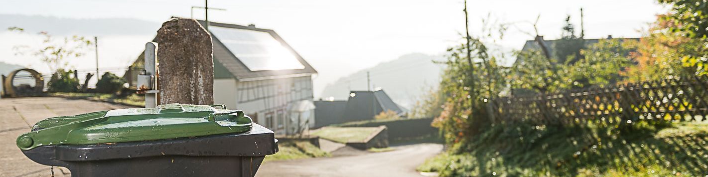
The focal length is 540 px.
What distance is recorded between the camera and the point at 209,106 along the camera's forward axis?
3821 mm

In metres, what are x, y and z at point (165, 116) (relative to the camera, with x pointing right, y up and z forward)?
(-1.14, -0.17, 3.26)

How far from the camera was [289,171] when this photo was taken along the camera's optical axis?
40.3 feet

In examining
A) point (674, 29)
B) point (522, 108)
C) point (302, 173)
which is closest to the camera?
point (674, 29)

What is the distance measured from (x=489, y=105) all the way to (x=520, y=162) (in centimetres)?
413

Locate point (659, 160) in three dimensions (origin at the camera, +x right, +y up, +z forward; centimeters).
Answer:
(523, -123, 921)

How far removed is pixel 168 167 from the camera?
3010 millimetres

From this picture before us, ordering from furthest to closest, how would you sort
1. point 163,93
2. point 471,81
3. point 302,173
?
1. point 471,81
2. point 302,173
3. point 163,93

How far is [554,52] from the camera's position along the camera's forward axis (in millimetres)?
39008

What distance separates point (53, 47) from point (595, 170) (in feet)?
78.3

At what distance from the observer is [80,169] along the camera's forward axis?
2927 mm

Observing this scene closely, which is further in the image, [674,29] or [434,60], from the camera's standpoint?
[434,60]

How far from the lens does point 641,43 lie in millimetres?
26229

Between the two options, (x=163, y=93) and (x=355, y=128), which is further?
(x=355, y=128)

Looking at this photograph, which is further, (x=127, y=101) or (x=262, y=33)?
(x=262, y=33)

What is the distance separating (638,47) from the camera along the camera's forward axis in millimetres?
26121

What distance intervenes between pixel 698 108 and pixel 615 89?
1.80 m

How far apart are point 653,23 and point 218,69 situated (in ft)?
62.7

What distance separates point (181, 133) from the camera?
119 inches

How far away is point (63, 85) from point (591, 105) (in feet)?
68.2

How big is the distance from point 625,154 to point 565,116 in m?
3.14

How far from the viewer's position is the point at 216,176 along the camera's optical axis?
315 cm

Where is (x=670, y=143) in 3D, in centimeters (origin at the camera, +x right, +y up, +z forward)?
(567, -98, 965)
